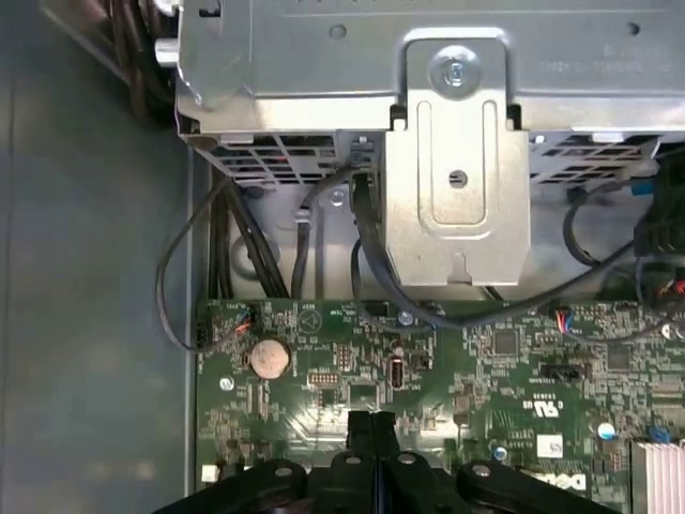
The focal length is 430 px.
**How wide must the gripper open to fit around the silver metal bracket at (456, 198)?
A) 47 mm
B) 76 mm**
A) 47 mm

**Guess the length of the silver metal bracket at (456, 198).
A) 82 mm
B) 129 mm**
A) 82 mm

